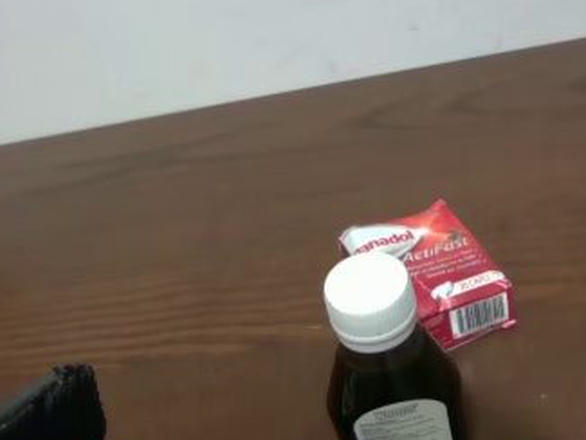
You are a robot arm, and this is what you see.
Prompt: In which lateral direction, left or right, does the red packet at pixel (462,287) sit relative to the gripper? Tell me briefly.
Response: Right for the red packet at pixel (462,287).

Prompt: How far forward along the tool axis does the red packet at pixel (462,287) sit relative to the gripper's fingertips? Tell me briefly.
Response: 0.171 meters from the fingertips.

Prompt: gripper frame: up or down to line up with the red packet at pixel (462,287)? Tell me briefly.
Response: It's down in the gripper's frame.

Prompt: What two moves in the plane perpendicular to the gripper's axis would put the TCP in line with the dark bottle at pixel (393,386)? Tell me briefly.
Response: You'd move 0.011 meters to the right and 0.083 meters down.

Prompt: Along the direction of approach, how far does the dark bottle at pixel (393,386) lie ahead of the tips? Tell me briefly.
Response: The dark bottle at pixel (393,386): 0.083 meters.

